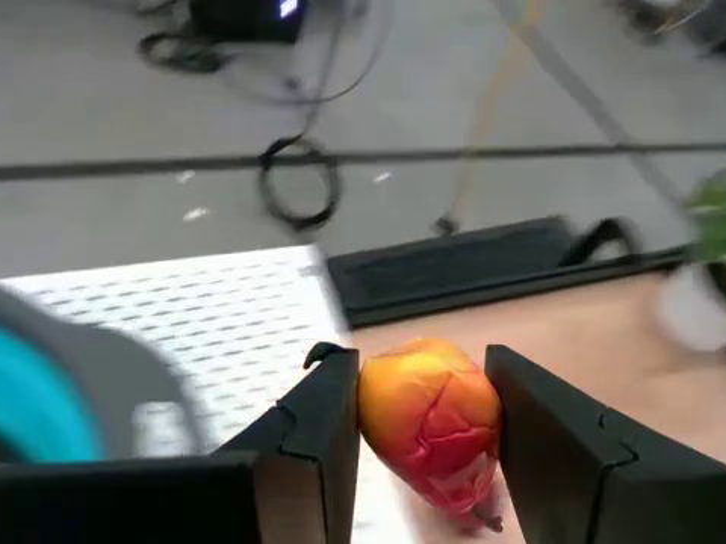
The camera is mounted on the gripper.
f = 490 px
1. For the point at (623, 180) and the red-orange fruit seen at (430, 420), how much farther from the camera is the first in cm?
229.1 cm.
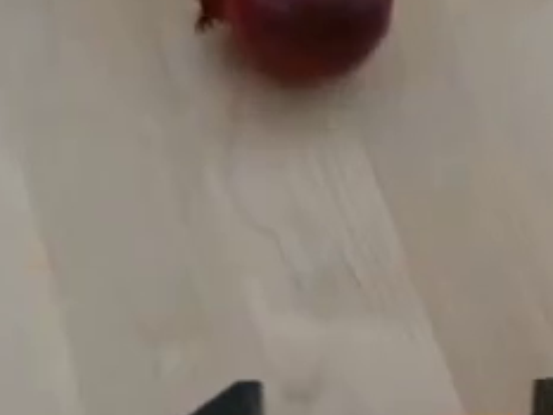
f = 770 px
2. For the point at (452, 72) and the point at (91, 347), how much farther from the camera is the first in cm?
5.3 cm.
